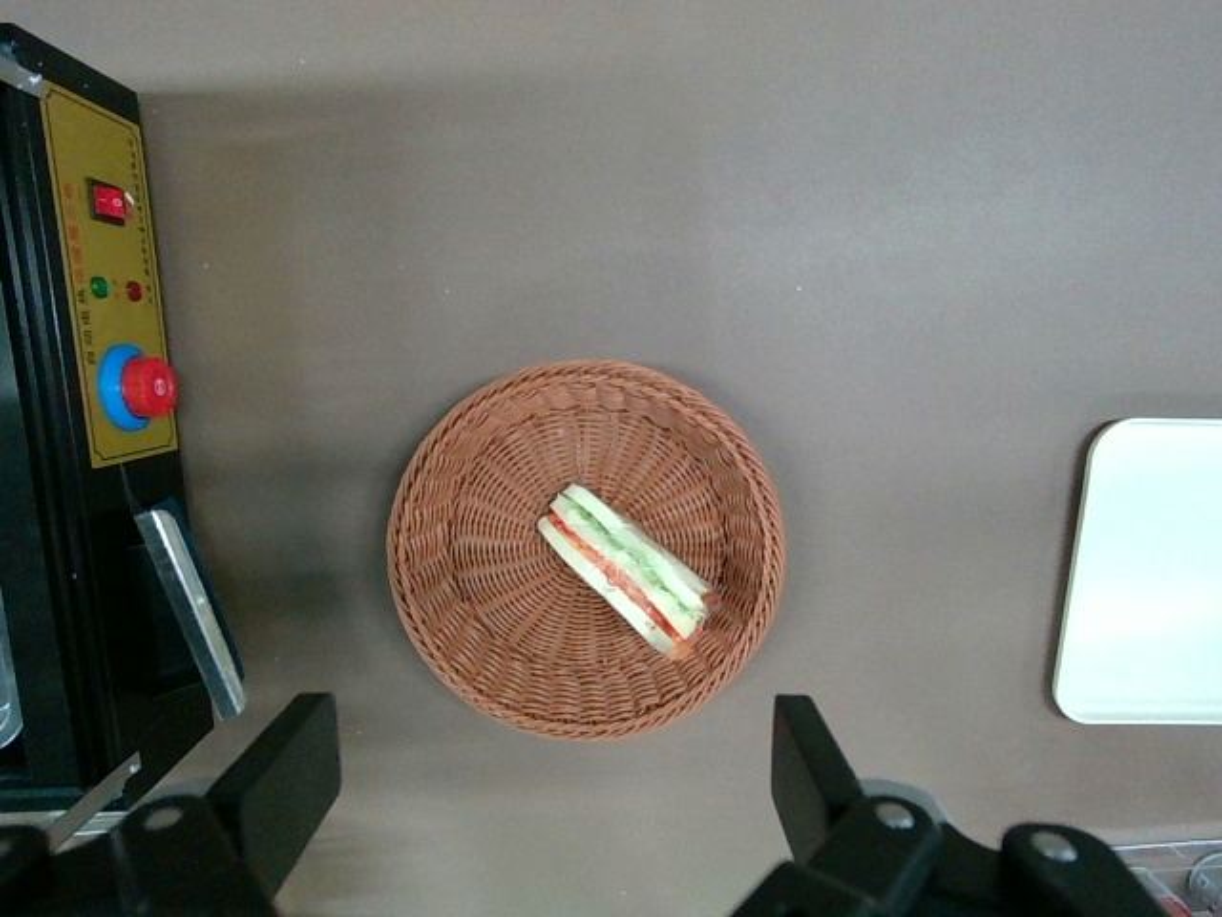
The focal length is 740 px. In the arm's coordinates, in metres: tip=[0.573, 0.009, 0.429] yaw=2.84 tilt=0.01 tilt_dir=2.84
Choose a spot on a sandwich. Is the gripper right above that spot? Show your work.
Sandwich: pixel (627, 570)
Going straight down, the gripper lands at: (592, 448)
Offset right in the picture ≈ 0.023 m
Offset up in the picture ≈ -0.075 m
Picture right, in the arm's axes = (cos(yaw), sin(yaw)) = (cos(2.84), sin(2.84)) = (-0.955, 0.297)
Picture up, in the arm's axes = (-sin(yaw), cos(yaw)) = (-0.297, -0.955)
Move = offset right * picture right + offset up * picture up = 0.023 * (-0.955, 0.297) + (-0.075) * (-0.297, -0.955) = (0.000, 0.078) m
Target = tip + move = (0.573, 0.009) + (0.000, 0.078) = (0.573, 0.087) m
Distance to move = sqrt(0.000^2 + 0.078^2) = 0.078 m
Lined up (within 0.02 m)? 0.078 >= 0.02, so no
